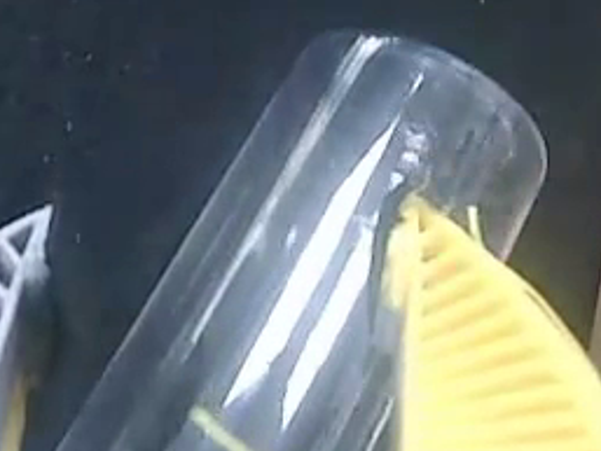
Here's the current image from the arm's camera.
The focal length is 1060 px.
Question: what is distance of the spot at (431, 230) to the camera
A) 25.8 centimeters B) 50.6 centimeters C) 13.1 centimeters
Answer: C)

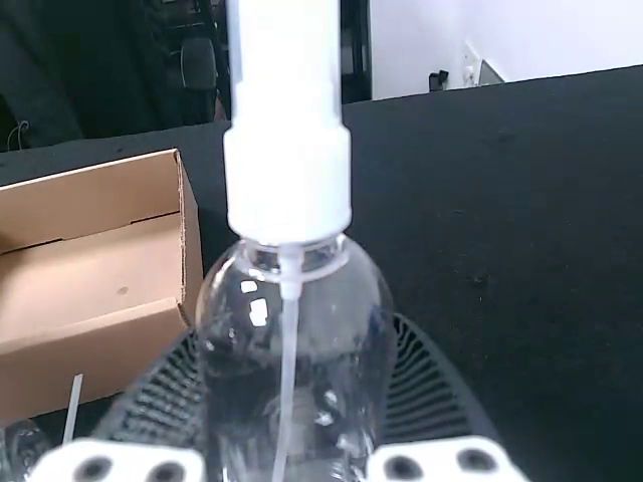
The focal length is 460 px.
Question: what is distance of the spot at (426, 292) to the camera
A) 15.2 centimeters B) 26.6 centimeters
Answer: B)

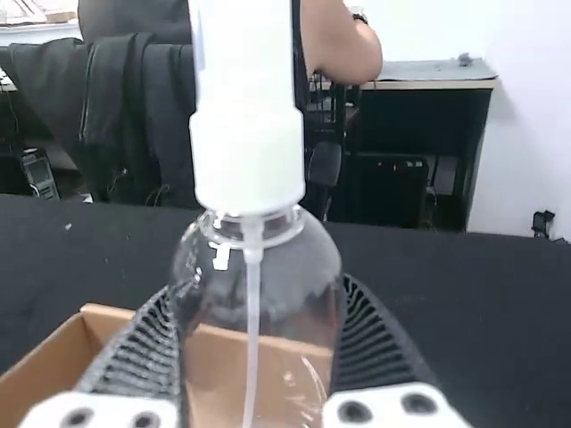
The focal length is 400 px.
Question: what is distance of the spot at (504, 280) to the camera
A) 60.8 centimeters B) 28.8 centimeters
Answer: B)

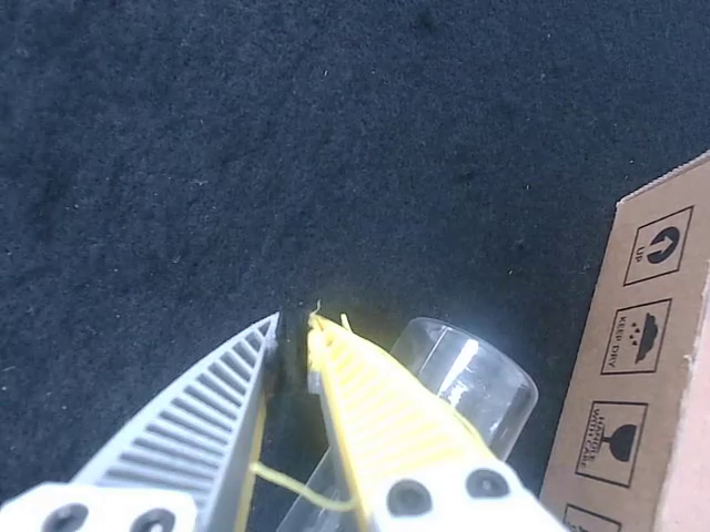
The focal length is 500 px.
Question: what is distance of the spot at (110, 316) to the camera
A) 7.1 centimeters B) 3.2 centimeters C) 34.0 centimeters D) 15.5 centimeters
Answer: D)

